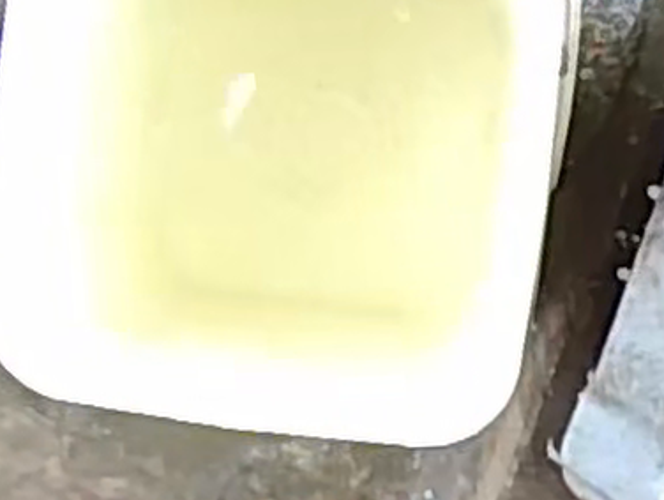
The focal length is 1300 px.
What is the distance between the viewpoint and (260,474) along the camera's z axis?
89.5 cm

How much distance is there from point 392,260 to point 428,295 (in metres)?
0.032

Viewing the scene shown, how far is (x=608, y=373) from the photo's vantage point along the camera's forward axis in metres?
0.557

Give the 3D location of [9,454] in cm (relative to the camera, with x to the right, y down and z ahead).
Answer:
(-21.6, 13.8, 90.3)

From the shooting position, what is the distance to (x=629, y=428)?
0.540 metres

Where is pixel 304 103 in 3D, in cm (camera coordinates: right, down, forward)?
(-1.6, -8.8, 78.0)

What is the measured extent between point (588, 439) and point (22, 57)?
11.96 inches

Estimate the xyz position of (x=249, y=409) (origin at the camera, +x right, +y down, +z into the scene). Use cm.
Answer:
(-3.8, 7.4, 61.7)

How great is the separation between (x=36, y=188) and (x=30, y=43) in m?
0.066

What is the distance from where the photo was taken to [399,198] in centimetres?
80.0

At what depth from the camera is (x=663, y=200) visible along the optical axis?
0.550 metres

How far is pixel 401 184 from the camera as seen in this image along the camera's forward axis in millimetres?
797

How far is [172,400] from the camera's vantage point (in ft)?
2.052

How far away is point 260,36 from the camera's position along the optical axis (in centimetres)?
76.1

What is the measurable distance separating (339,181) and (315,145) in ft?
0.091

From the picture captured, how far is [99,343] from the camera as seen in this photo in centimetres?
64.9
